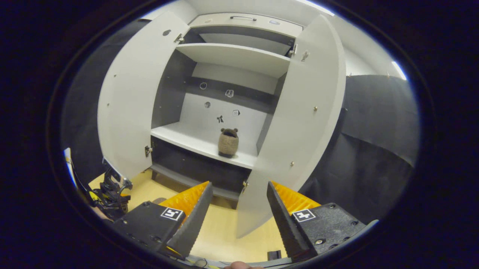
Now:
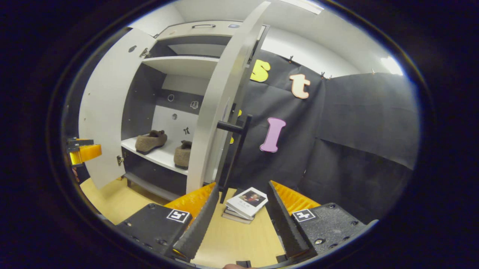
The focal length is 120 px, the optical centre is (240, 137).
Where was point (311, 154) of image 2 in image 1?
[332, 147]
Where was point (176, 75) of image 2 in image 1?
[209, 63]
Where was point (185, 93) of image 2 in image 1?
[220, 82]
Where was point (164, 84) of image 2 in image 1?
[194, 72]
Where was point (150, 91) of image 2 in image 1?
[181, 78]
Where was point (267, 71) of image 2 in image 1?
hidden
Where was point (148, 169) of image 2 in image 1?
[179, 160]
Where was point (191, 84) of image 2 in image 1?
[226, 73]
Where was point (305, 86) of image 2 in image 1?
hidden
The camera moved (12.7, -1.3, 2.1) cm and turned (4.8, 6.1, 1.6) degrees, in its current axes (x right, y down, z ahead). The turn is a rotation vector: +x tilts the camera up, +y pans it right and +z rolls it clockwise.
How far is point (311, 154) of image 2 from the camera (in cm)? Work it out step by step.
Match in image 1: (332, 147)
Lens distortion: too large to triangulate
Depth by eye ≈ 93.3 cm
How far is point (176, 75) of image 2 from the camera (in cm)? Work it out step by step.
Match in image 1: (209, 63)
Lens distortion: too large to triangulate
Depth by eye ≈ 57.2 cm
